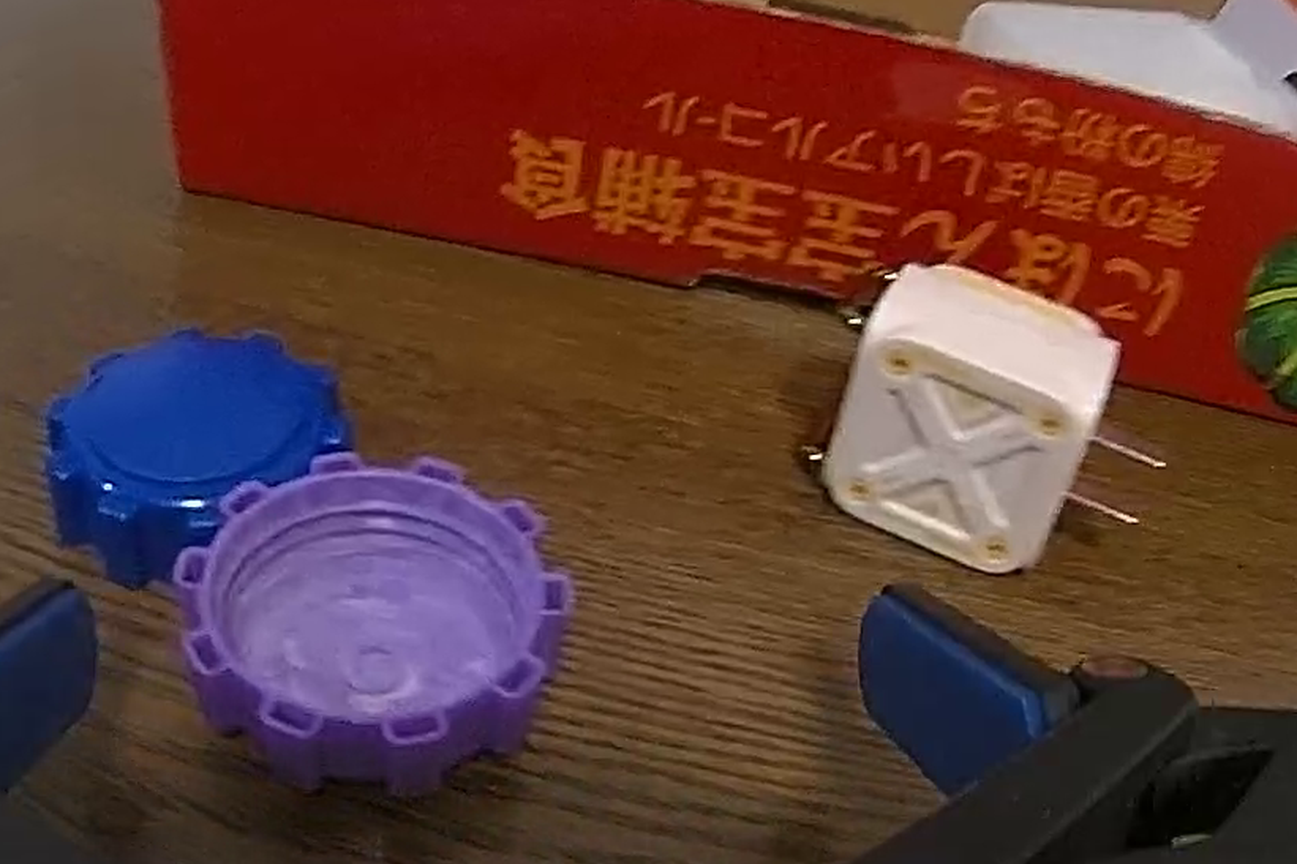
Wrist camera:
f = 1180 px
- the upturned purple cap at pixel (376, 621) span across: 5.2 centimeters
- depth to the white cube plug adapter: 18.4 centimeters
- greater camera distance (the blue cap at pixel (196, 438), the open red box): the open red box
